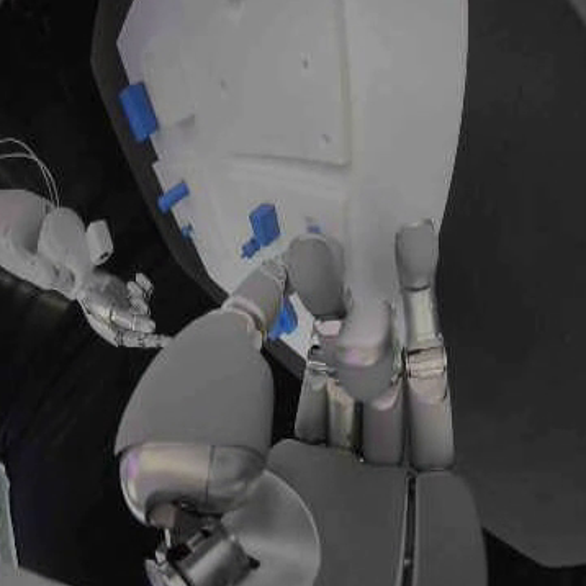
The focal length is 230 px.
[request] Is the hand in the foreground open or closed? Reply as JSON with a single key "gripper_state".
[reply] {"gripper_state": "closed"}
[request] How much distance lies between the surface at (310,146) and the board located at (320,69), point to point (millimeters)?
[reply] about 37 millimetres
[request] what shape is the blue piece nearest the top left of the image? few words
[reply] roughly rectangular block
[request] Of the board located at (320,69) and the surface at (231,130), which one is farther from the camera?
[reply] the surface at (231,130)
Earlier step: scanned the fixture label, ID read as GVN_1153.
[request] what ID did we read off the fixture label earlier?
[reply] GVN_1153
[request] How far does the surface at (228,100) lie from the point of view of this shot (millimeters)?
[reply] about 138 millimetres
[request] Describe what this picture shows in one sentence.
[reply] A grey robotic hand with its fingers curled reaches over a white panel with several blue parts on it, with another robotic hand off to the left against a dark background.
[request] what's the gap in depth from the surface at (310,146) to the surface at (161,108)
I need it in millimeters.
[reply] about 84 millimetres
